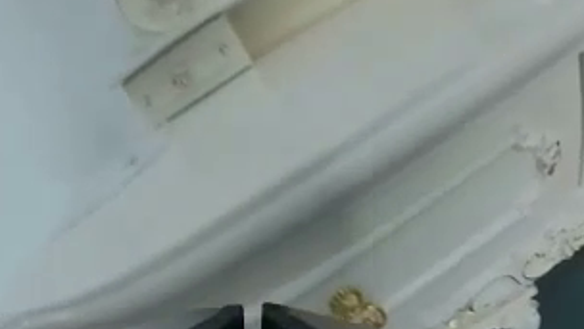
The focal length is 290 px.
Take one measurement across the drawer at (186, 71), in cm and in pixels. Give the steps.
Actual size ≈ 16.6 cm
Endpoints: (137, 105), (238, 38)
Apparent size = √((238 - 137)² + (105 - 38)²) = 121 px
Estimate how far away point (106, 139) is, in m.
0.56
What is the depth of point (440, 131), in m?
0.10
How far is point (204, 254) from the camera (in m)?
0.12
